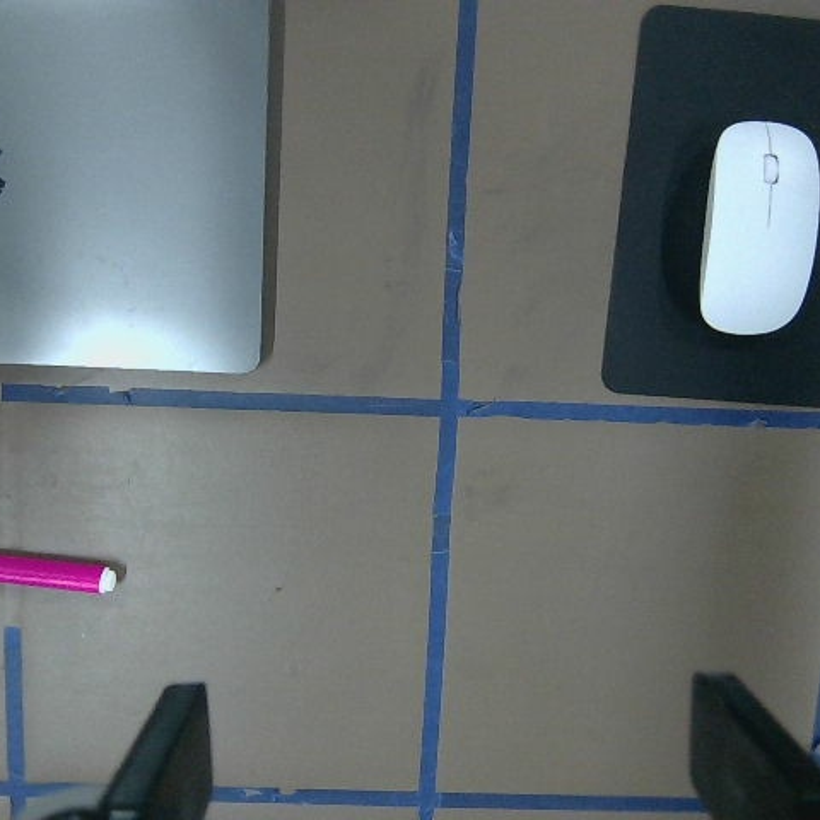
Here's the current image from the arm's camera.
Input: Does the mouse measure wider than 8 cm across? Answer yes or no.
Output: No.
Input: Give me the depth of the mouse. (Unit: cm) Round it. Just the number.
Output: 41
Input: From end to end, how long is the mouse (cm)? Round it. Just the number.
Output: 11
